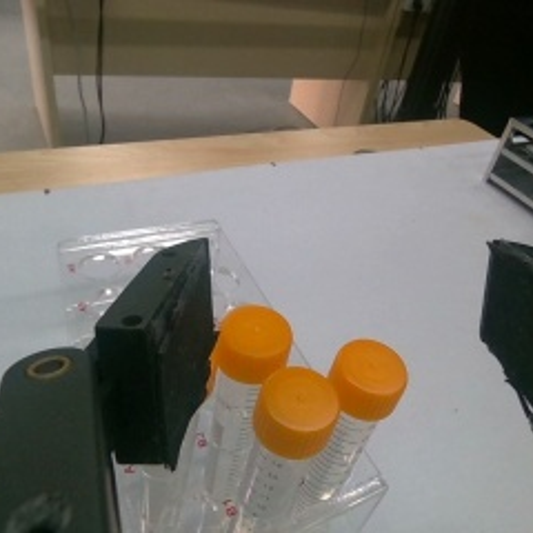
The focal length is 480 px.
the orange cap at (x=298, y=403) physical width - 19 millimetres
